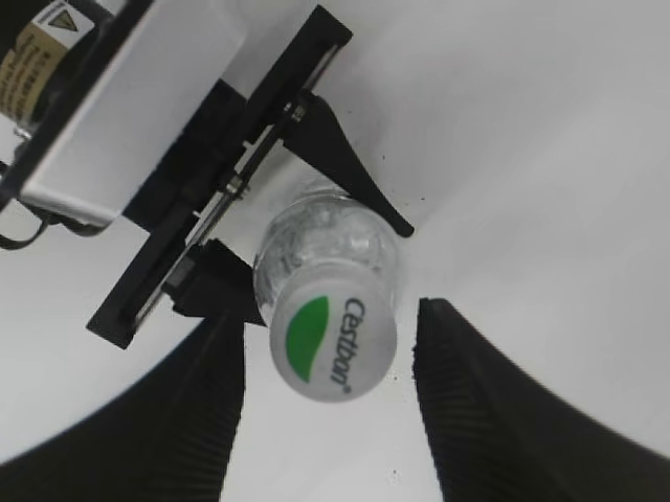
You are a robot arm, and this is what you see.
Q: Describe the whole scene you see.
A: A clear bottle with a printed white cap is on a plain, pale surface, seen from above. Black gripper parts and a metal rod reach in from the upper left beside the bottle, and two dark, blurry finger shapes come in from the bottom edge.
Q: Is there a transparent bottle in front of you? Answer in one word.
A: Yes
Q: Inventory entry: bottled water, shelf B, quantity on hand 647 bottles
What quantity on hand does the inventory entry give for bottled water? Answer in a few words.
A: 647 bottles
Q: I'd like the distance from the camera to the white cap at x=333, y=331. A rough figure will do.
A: It's roughly 120 mm from the lens.
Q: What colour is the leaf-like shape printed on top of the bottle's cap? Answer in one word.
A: Green
